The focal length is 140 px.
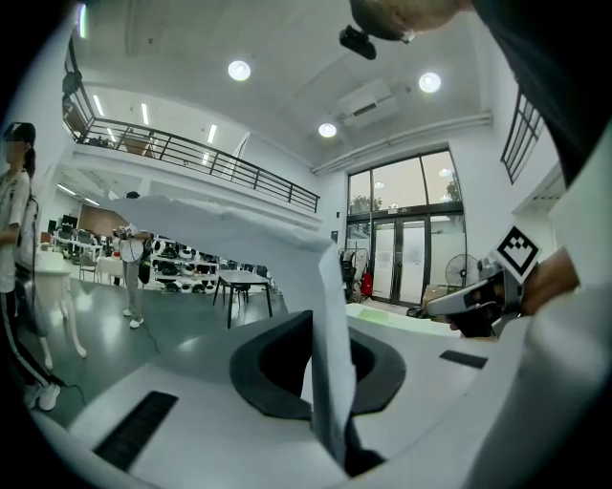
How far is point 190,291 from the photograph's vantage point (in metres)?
2.704

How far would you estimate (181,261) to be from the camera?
249.6 centimetres

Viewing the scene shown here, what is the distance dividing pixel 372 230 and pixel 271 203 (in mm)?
3109

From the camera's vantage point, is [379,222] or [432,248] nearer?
[432,248]

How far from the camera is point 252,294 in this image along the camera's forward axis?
356.1 cm

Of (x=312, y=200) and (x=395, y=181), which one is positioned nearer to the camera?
(x=395, y=181)

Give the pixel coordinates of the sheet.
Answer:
(325, 314)

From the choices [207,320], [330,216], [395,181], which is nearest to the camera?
[207,320]

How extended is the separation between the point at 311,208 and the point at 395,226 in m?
3.001

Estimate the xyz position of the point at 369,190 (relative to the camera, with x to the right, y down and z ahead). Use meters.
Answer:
(1.991, -1.694, 4.425)

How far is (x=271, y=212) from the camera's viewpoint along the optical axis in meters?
4.019

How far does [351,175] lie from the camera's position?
501.0 cm

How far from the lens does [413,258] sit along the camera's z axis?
10.622ft

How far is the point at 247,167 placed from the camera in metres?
3.731

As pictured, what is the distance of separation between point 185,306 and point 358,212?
16.841 ft

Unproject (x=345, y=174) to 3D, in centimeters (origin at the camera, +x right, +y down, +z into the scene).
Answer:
(132.8, -247.2, 491.7)

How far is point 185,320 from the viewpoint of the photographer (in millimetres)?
1566

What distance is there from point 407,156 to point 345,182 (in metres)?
2.243
